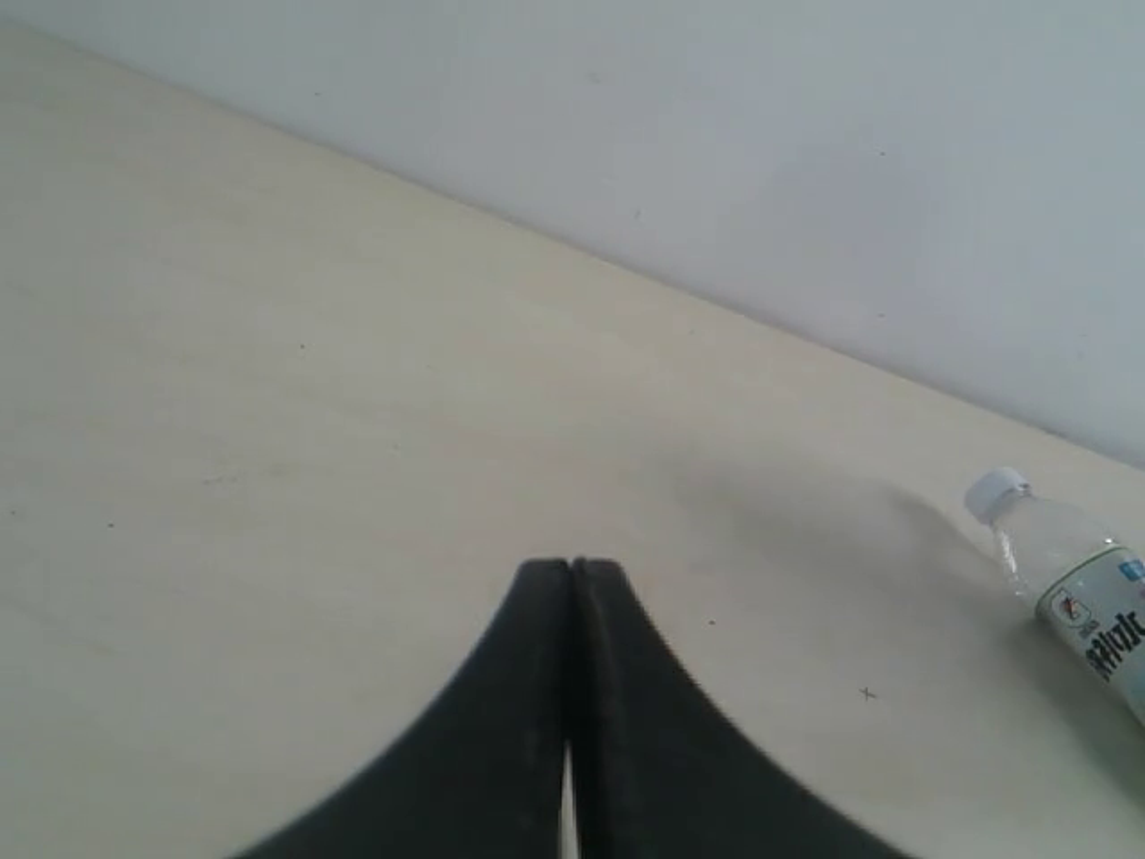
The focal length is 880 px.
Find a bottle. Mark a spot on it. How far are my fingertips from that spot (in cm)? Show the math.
Where the fingertips would meet: at (581, 624), depth ≈ 12.0 cm
Bottle: at (1083, 600), depth ≈ 53.5 cm
Ahead = object depth - fingertip depth = 53.5 - 12.0 = 41.5 cm
Right of the fingertips ≈ 30.8 cm
Down from the fingertips ≈ 9.5 cm
Distance = sqrt(ahead^2 + right^2 + down^2) = sqrt(41.5^2 + 30.8^2 + 9.5^2) = 52.5 cm
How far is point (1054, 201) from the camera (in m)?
0.728
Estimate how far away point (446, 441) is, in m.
0.441
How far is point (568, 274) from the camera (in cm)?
66.2
